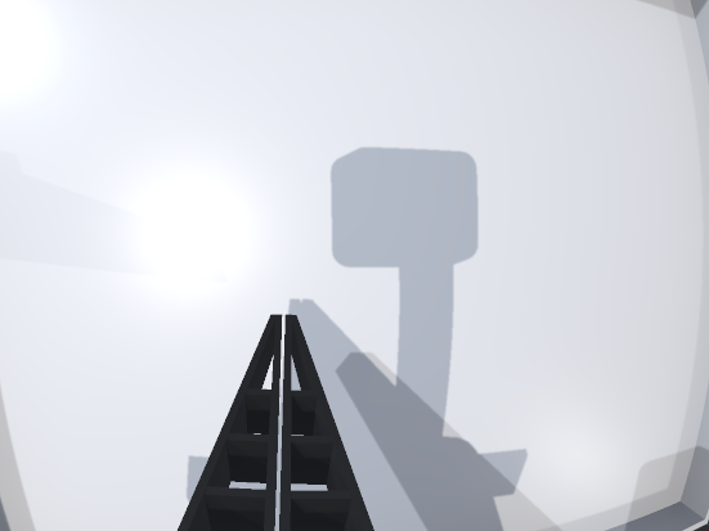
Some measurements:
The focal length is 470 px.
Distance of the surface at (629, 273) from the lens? 6.1 inches.
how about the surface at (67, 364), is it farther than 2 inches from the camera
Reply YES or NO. YES.
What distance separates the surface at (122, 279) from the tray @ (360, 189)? 3.0 inches.
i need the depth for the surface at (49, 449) 5.0 inches.
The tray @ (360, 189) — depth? 5.4 inches.
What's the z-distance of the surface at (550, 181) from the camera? 5.7 inches.
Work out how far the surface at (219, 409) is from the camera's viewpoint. 5.3 inches.
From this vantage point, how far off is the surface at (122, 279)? 5.0 inches.
